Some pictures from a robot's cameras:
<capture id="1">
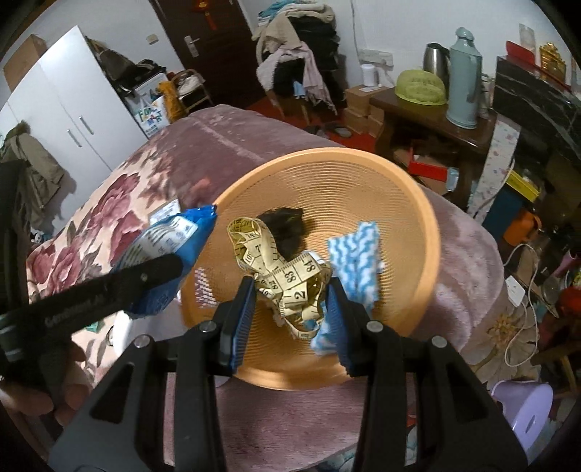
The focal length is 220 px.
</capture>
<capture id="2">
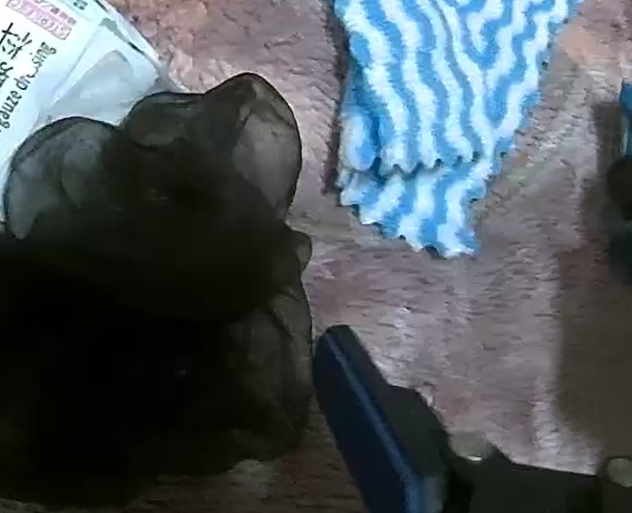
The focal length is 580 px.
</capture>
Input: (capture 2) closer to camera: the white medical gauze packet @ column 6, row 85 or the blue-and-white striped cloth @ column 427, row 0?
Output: Out of the white medical gauze packet @ column 6, row 85 and the blue-and-white striped cloth @ column 427, row 0, closest to the camera is the white medical gauze packet.
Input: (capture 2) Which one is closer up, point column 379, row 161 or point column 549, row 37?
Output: Out of point column 379, row 161 and point column 549, row 37, closest to the camera is point column 379, row 161.
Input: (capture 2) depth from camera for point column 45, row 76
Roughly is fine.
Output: The photo places point column 45, row 76 at a depth of 4 inches.
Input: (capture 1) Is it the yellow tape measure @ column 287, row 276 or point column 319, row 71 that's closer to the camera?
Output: Of the yellow tape measure @ column 287, row 276 and point column 319, row 71, the camera is closer to the yellow tape measure @ column 287, row 276.
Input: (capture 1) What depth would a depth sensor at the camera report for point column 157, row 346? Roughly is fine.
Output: The depth of point column 157, row 346 is 3 inches.
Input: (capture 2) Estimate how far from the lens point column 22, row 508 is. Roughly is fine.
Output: The distance between the lens and point column 22, row 508 is 4 inches.
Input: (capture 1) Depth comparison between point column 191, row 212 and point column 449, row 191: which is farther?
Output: Comparing point column 449, row 191 and point column 191, row 212, the more distant object is point column 449, row 191.
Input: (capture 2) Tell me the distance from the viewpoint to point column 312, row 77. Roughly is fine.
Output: From where the picture was taken, point column 312, row 77 is about 7 inches away.
